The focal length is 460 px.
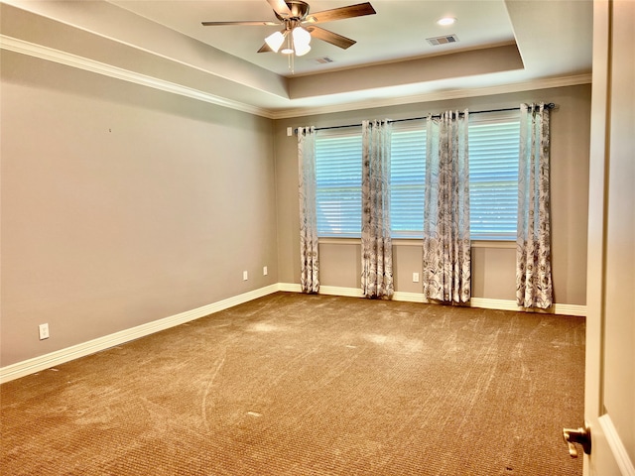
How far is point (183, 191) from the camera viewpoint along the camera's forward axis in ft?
16.9

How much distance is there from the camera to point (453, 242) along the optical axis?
559 centimetres

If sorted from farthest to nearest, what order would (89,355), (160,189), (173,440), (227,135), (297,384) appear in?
(227,135)
(160,189)
(89,355)
(297,384)
(173,440)

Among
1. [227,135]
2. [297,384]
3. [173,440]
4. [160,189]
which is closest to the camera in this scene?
[173,440]

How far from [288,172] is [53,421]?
14.9 feet

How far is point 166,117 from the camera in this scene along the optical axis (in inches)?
193

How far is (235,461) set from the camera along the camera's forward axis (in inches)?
93.7

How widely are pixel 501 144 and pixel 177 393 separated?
14.3 ft

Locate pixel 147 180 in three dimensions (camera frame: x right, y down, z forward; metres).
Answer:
(-1.74, -0.58, 4.70)

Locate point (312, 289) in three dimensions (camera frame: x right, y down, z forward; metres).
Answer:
(-0.08, 0.73, 6.59)

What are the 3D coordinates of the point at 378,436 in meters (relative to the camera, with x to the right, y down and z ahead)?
(0.34, 1.12, 2.60)

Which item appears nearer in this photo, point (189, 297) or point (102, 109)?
point (102, 109)

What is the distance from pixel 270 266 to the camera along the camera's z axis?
6.71 metres

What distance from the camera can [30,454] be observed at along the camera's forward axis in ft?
8.16

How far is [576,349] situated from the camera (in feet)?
13.1

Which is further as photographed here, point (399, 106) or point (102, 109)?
point (399, 106)

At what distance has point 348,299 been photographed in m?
6.19

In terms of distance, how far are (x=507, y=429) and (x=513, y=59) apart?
362 cm

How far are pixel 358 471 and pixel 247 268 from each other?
4182 millimetres

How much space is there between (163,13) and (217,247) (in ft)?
9.10

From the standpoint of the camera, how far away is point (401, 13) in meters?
3.78

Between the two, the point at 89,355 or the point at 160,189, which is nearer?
the point at 89,355

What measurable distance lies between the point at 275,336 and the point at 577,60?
12.8 feet
